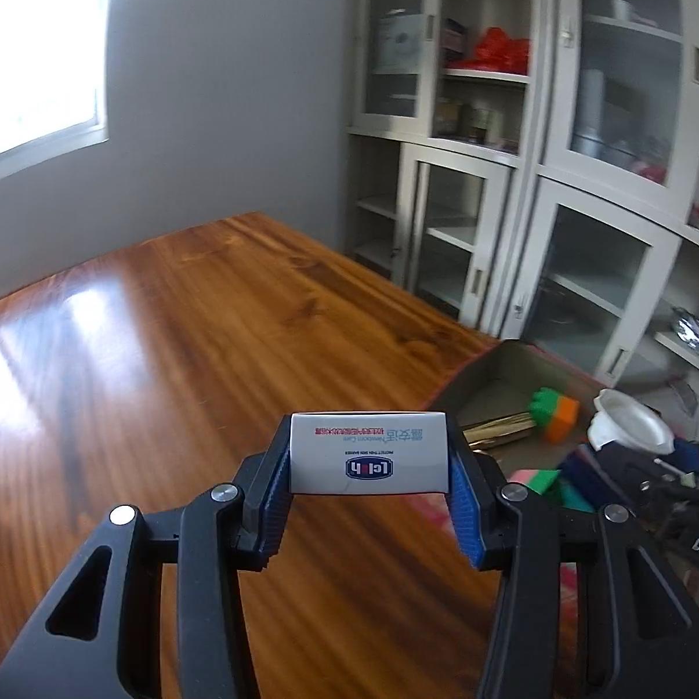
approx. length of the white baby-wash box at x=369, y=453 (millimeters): 47
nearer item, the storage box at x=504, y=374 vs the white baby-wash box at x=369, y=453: white baby-wash box
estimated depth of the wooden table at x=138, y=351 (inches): 14.2
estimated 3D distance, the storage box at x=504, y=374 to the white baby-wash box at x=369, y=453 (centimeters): 28.6
